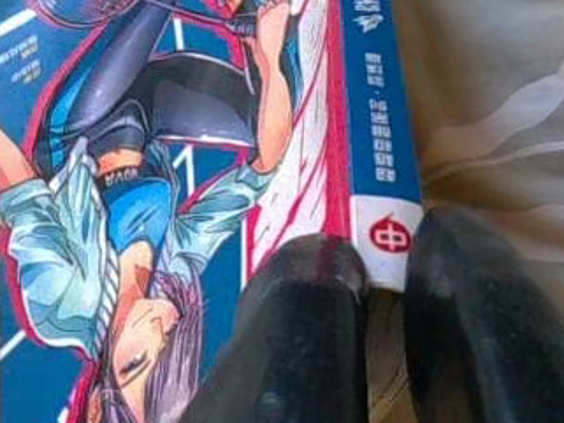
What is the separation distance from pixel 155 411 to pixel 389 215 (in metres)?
0.097

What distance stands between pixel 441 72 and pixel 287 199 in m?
0.088

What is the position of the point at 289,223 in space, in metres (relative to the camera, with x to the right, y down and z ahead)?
(0.001, 0.003, 0.144)

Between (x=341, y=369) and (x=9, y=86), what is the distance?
0.235 m

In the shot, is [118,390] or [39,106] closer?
[118,390]

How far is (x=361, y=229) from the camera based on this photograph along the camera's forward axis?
10.3 centimetres

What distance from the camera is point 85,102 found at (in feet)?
0.821

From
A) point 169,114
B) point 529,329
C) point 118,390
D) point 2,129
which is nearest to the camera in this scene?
point 529,329

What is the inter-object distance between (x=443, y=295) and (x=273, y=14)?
0.140 meters

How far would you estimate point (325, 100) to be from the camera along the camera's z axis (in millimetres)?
143

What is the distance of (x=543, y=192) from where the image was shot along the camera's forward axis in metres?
0.191

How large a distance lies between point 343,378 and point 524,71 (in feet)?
0.558

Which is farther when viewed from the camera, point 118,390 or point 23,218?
point 23,218

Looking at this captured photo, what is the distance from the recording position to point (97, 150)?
237mm

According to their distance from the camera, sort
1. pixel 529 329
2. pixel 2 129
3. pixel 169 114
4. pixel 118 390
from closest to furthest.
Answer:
1. pixel 529 329
2. pixel 118 390
3. pixel 169 114
4. pixel 2 129

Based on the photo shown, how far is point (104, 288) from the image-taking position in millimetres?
209

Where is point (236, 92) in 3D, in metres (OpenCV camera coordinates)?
(-0.013, -0.033, 0.201)

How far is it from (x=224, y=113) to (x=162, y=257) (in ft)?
0.143

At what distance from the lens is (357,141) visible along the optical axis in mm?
119

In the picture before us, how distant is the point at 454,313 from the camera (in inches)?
2.81

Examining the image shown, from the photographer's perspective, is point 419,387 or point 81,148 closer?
point 419,387

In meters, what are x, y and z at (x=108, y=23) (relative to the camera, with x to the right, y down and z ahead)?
(-0.062, -0.067, 0.262)

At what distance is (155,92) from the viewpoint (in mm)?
229
